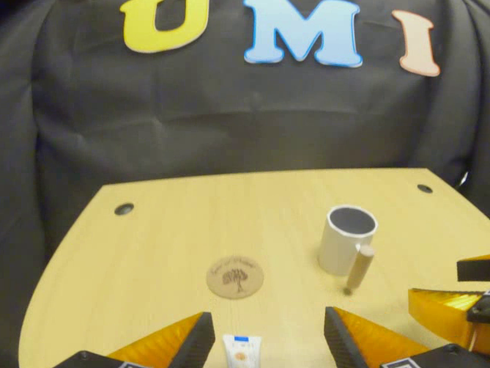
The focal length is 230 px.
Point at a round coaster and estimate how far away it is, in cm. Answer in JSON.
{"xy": [235, 277], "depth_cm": 41.7}
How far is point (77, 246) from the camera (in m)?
0.452
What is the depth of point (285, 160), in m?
0.907
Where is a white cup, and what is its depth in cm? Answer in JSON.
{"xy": [347, 240], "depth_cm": 34.5}
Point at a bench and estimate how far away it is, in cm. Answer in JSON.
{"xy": [150, 246], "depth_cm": 48.1}
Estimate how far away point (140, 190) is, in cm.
69.9
